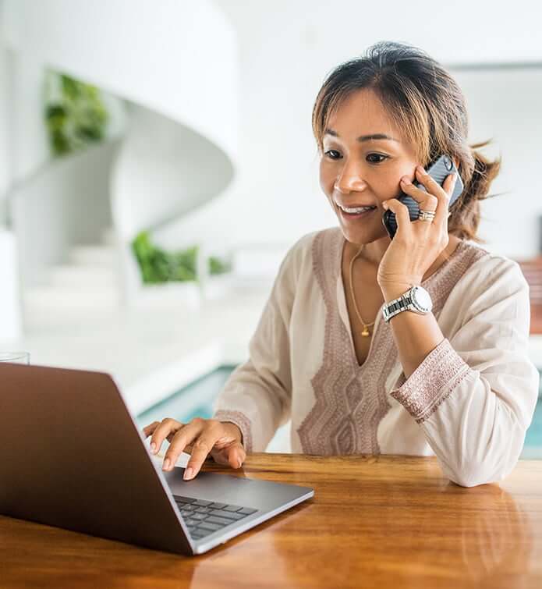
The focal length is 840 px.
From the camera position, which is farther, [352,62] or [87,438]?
[352,62]

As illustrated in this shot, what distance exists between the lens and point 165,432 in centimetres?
128

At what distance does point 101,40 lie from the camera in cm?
700

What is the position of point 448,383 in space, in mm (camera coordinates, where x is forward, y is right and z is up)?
(1252, 265, -133)

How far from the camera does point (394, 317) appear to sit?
4.33 ft

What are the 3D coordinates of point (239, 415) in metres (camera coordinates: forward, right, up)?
(1.53, -0.06, -0.22)

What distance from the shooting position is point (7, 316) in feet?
20.2

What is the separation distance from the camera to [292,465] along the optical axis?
1.26 metres

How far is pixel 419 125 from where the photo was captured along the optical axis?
4.87 feet

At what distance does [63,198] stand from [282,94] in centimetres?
310

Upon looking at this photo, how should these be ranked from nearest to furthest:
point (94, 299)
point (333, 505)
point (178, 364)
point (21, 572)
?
point (21, 572) < point (333, 505) < point (178, 364) < point (94, 299)

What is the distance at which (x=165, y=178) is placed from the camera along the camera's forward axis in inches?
409

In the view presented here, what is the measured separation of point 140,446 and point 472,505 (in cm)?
47

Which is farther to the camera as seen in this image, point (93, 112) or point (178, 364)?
point (93, 112)

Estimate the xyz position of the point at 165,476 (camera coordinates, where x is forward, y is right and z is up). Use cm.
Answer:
(118, -15, -25)

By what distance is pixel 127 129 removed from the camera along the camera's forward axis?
10.2 meters

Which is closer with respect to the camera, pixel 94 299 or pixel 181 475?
pixel 181 475

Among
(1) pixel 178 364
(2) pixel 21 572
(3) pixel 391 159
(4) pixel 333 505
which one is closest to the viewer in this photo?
(2) pixel 21 572

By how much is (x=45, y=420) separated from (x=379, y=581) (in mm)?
390

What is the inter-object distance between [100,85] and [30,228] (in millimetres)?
3210

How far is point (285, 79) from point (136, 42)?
379cm

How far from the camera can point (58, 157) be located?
10.5m

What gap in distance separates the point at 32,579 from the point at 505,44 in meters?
10.5
